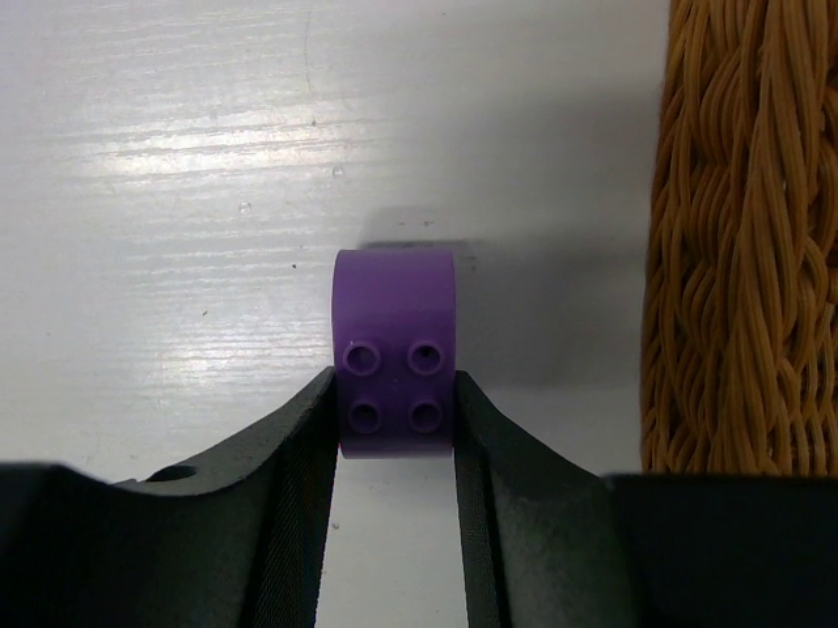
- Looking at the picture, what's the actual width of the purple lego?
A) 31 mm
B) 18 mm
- A) 31 mm
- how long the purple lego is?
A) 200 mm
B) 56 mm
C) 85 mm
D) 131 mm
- B) 56 mm
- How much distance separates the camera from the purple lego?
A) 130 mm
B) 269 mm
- A) 130 mm
